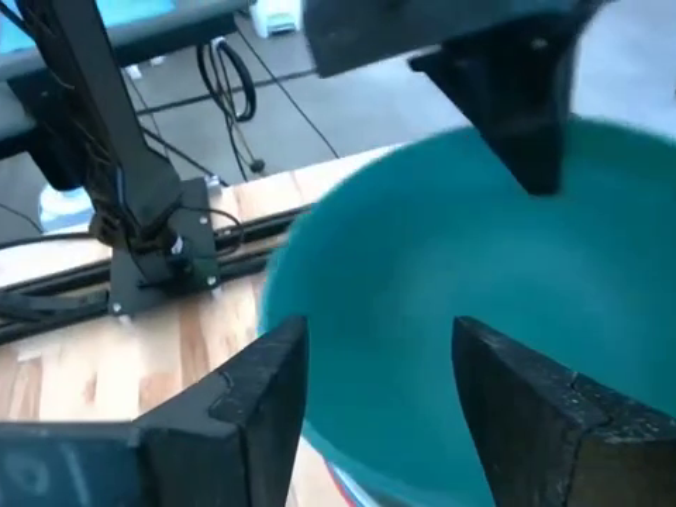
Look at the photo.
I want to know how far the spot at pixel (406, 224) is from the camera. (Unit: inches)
The spot at pixel (406, 224) sits about 8.4 in away.
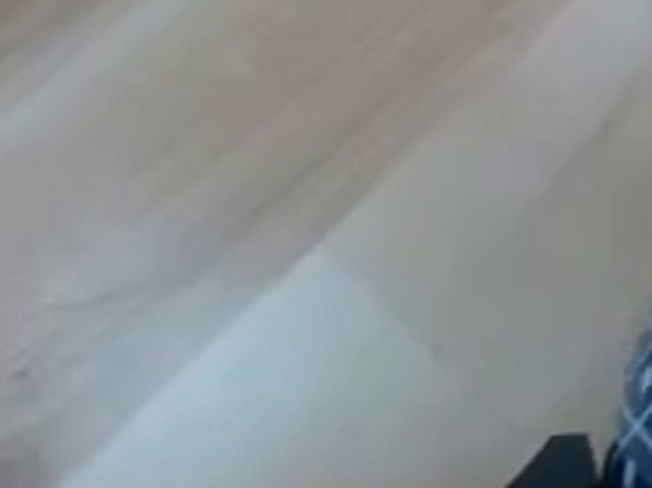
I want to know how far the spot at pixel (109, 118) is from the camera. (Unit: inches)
The spot at pixel (109, 118) sits about 5.5 in away.
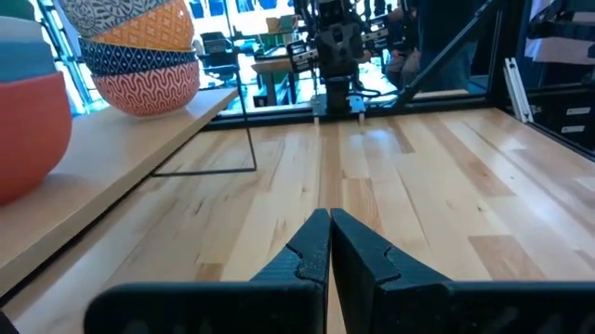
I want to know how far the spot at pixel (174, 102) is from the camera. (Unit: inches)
The spot at pixel (174, 102) sits about 13.9 in away.
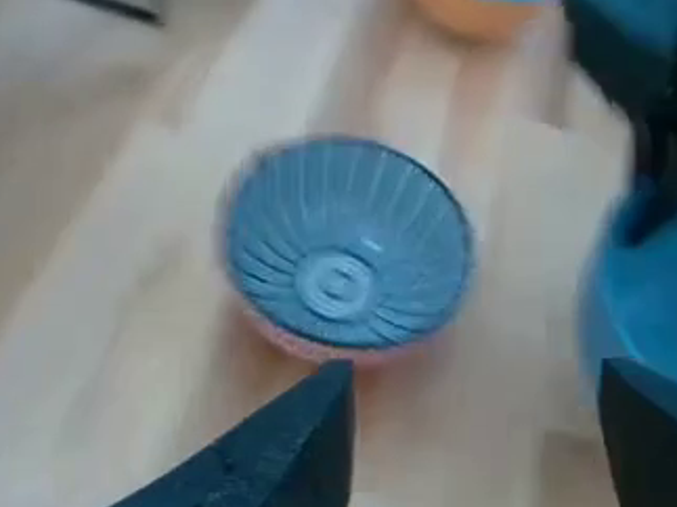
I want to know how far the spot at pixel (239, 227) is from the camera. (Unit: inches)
The spot at pixel (239, 227) sits about 13.0 in away.
